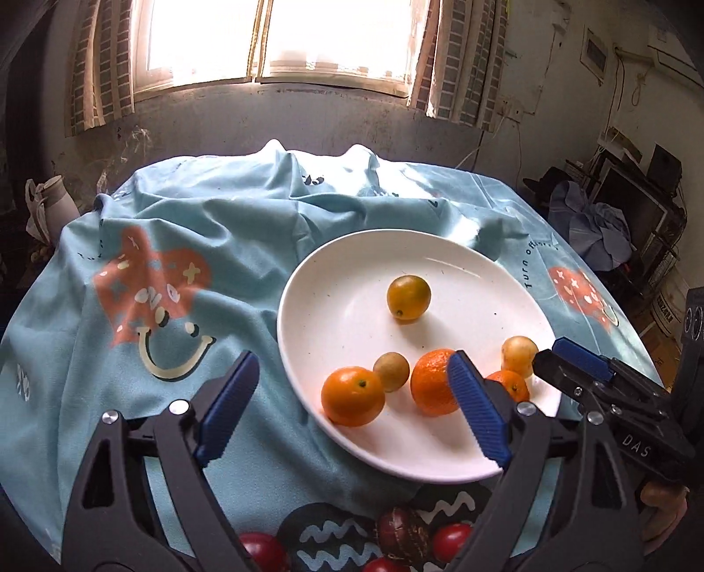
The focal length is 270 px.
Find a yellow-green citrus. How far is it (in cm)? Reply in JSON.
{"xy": [408, 298], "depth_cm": 22.0}
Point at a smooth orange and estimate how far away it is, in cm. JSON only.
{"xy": [353, 396], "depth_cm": 13.3}
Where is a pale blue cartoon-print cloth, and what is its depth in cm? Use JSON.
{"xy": [211, 237], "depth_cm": 23.9}
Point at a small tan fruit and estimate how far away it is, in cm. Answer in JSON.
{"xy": [391, 371], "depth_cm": 17.5}
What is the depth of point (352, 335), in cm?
21.9
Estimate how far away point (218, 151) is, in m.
0.830
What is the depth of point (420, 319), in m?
0.244
